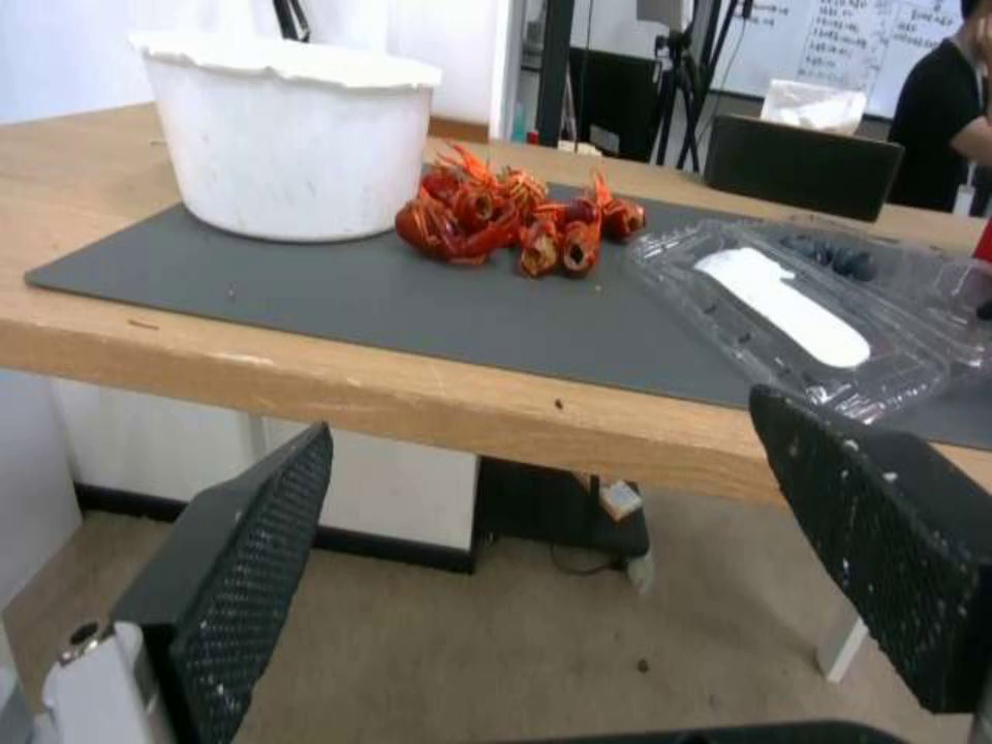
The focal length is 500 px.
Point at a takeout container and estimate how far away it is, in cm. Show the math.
Location: (295, 137)
Endpoints: (162, 124), (420, 158)
Size in the image = sqrt((420 - 162)^2 + (158 - 124)^2) = 260 px
Physical size: about 17.9 cm
Distance from the camera = focal length * physical size / size in the image = 500 * 17.9 / 260 = 34.4 cm
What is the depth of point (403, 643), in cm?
104.8
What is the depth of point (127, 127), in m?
0.569
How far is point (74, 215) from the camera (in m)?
0.354
